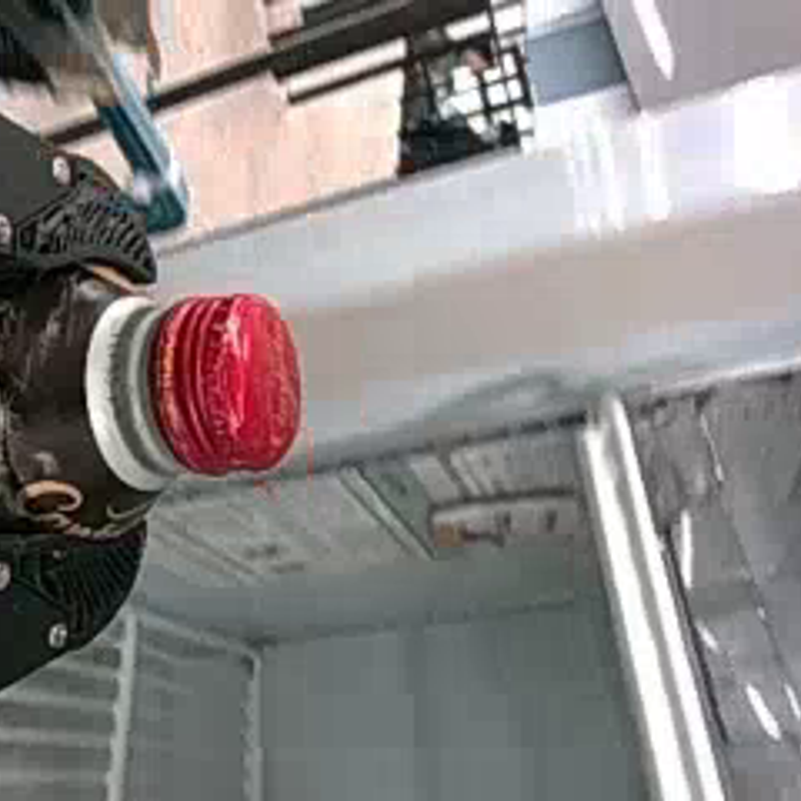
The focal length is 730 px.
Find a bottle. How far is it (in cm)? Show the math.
Position in the image: (8, 398)
Opposite edges: (40, 275), (40, 532)
Size in pixels = 532 - 275 = 257 px
Physical size ~ 5.1 cm
Distance from the camera = focal length * physical size / size in pixels = 730 * 5.1 / 257 = 14.5 cm
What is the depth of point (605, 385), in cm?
24.9
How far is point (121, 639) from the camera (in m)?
0.414
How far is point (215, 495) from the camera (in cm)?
30.9
